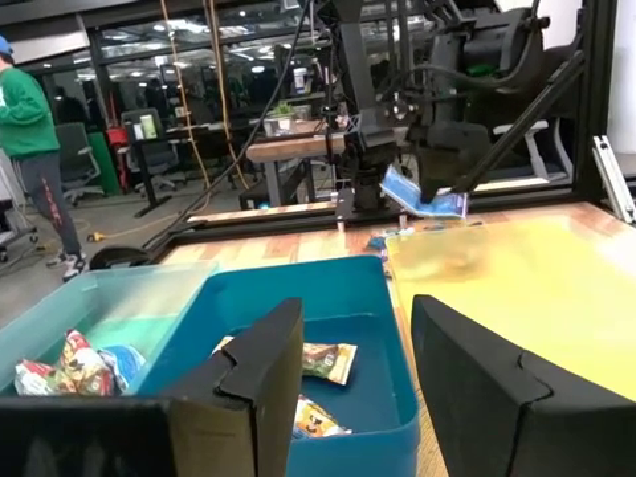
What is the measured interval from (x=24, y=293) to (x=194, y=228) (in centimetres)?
275.8

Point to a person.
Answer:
[20,119]

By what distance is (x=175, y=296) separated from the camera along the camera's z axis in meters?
0.535

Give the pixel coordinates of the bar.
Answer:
(425, 195)

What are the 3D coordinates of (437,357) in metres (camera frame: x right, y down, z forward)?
(0.024, 0.024, 0.086)

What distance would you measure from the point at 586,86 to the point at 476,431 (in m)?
0.753

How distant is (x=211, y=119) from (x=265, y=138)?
2415 mm

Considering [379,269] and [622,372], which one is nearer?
[622,372]

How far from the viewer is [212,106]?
4334mm

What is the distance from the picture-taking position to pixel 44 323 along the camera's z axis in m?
0.469

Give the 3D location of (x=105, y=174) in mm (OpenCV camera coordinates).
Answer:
(-2286, -690, 4614)

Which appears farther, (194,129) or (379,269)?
(194,129)

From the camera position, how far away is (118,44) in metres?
4.292

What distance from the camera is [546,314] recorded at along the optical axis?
422 millimetres

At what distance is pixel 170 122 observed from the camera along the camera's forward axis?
4.424 m

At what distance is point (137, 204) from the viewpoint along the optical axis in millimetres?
4387

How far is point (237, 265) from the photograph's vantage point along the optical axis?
672mm

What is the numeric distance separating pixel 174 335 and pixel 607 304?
386 mm
